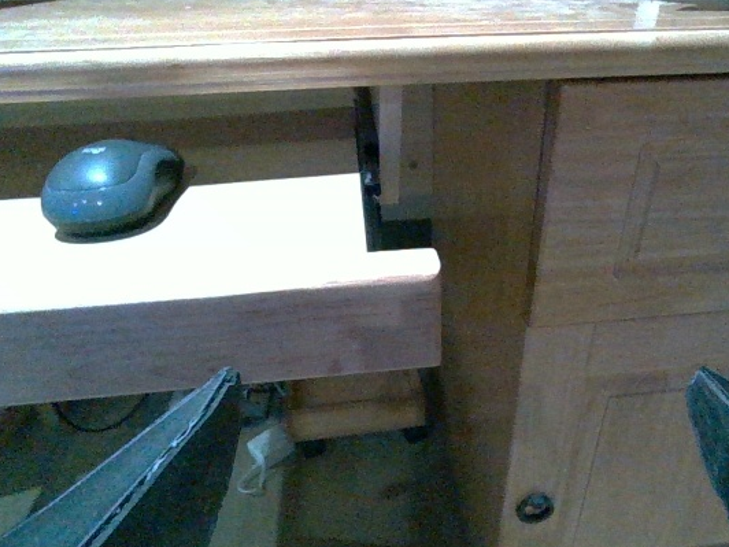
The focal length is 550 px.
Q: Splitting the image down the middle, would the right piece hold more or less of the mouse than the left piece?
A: less
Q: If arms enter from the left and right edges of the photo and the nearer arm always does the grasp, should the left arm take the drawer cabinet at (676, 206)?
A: no
